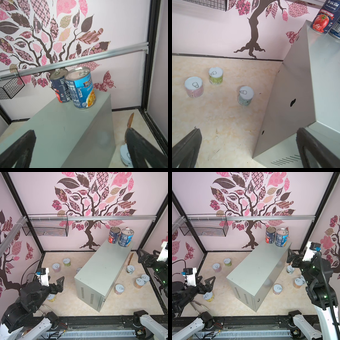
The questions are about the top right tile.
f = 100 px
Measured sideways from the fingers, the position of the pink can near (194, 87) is 9.3 inches left.
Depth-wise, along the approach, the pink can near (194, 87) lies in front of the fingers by 13.0 inches.
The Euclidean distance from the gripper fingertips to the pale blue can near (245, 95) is 15.6 inches.
